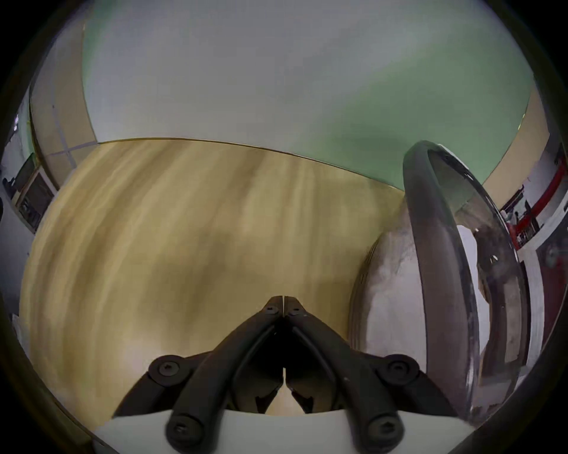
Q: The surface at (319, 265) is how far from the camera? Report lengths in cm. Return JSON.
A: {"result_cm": 20.5}
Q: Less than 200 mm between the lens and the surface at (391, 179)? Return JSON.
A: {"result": false}
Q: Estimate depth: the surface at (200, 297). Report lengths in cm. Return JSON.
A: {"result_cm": 15.8}
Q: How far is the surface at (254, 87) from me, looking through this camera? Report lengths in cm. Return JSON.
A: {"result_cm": 22.0}
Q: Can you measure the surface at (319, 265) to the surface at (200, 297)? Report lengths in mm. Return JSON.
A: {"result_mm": 145}
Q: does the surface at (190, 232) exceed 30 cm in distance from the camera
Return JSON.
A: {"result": false}
